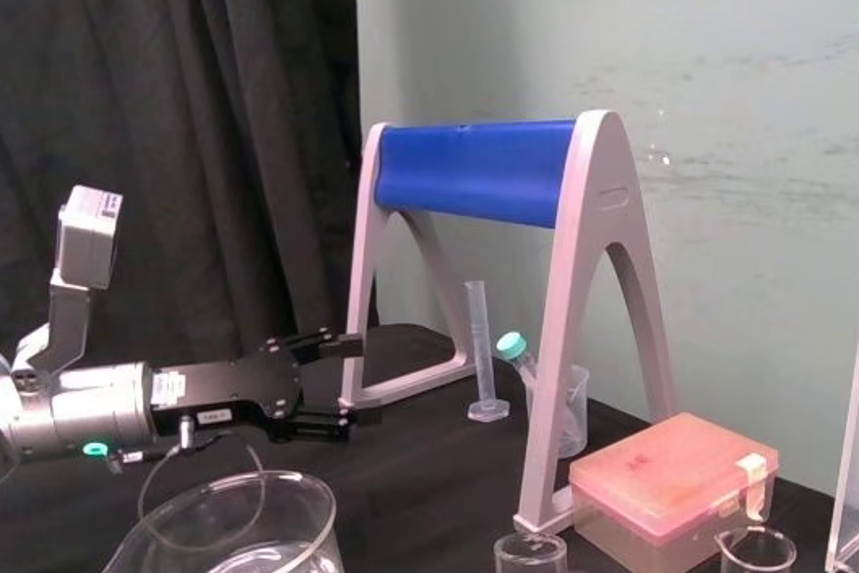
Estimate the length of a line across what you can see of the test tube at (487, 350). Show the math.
Physical size: about 11.4 cm
Opposite edges: (486, 303), (489, 420)
Size in the image = sqrt((489 - 486)^2 + (420 - 303)^2) = 117 px
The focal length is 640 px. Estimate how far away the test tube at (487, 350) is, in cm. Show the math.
Distance = focal length * physical size / size in the image = 640 * 11.4 / 117 = 62.4 cm
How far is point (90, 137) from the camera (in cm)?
105.5
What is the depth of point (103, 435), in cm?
40.3
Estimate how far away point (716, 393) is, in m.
0.855
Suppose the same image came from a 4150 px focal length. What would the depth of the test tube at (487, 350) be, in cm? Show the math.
Distance = focal length * physical size / size in the image = 4150 * 11.4 / 117 = 404.4 cm
